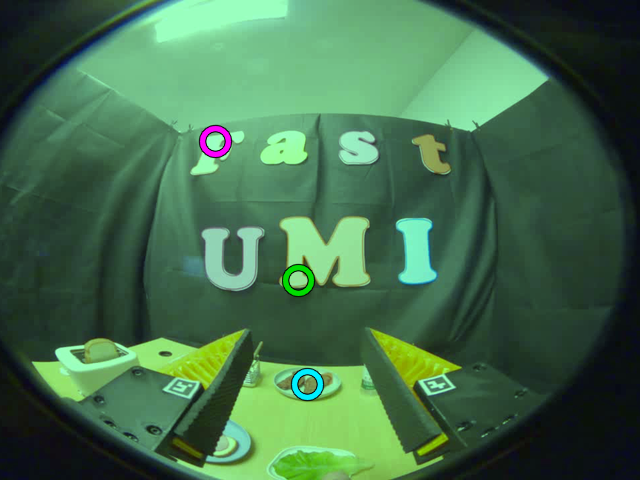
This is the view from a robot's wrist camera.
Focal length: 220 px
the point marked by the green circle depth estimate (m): 0.848
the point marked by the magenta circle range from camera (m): 1.033
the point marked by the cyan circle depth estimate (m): 0.518
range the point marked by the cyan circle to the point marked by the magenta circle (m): 1.378
